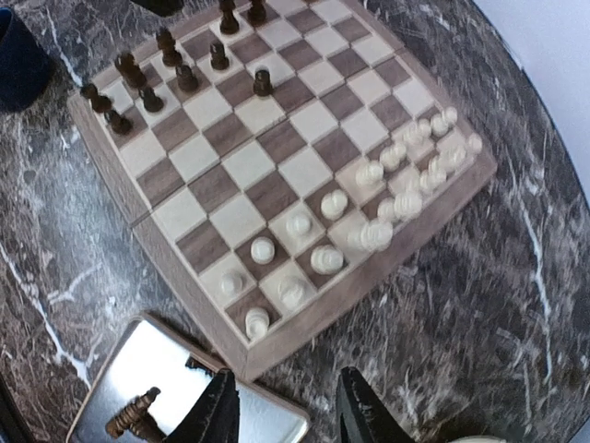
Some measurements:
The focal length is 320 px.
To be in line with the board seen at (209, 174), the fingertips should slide 0.057 m to the left.
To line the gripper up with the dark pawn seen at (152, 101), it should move 0.105 m to the left and 0.077 m up.
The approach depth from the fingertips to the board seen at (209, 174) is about 0.155 m.
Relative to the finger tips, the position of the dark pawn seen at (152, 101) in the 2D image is higher.
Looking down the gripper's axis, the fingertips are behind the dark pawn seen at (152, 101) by 0.174 m.
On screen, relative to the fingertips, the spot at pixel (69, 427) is lower.
